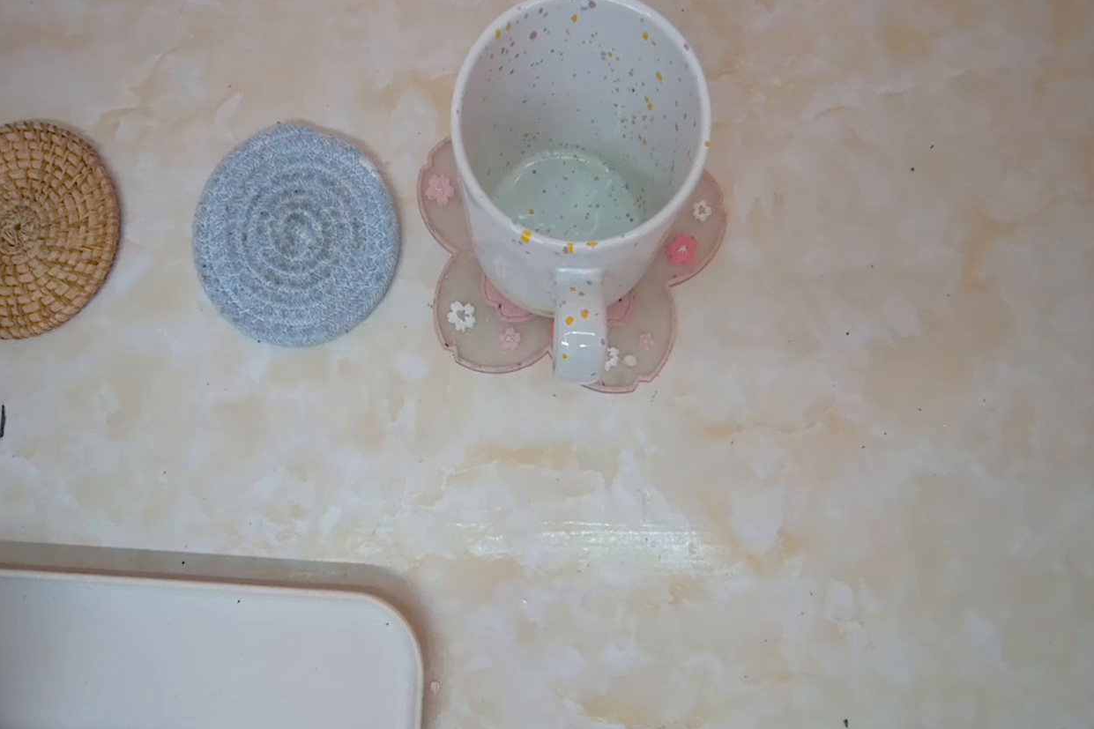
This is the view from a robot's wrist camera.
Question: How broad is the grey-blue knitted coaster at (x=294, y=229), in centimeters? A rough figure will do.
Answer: Around 10cm

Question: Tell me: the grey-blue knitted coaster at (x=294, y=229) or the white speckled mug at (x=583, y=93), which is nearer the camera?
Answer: The white speckled mug

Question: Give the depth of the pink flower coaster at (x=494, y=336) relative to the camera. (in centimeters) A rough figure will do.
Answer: Around 30cm

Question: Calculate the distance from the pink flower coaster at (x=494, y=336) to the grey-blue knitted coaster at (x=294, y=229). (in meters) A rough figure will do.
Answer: Around 0.11m

